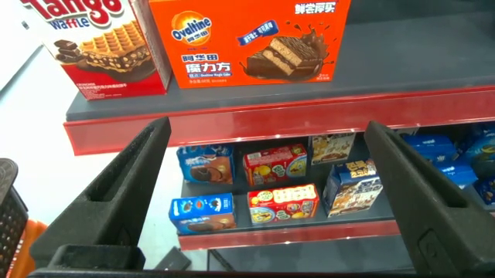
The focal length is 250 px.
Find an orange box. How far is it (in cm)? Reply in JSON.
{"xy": [255, 42], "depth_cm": 21.9}
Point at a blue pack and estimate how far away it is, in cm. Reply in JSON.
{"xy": [202, 213], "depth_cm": 46.6}
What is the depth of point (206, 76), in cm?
24.8
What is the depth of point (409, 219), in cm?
9.2
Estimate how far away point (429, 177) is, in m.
0.09
